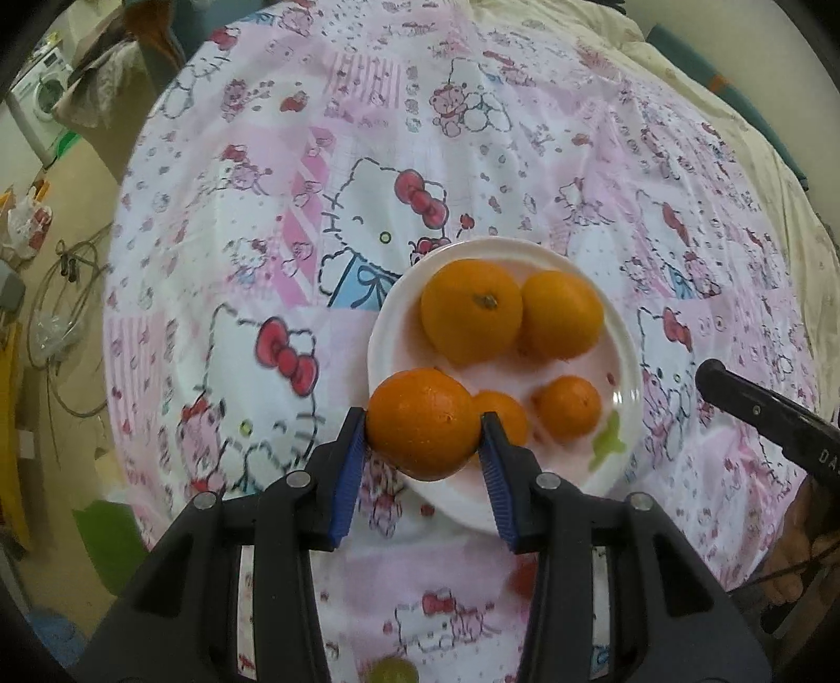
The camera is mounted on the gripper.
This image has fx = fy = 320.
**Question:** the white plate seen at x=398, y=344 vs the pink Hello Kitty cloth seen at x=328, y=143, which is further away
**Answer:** the pink Hello Kitty cloth

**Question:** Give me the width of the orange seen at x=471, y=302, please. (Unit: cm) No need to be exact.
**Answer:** 6 cm

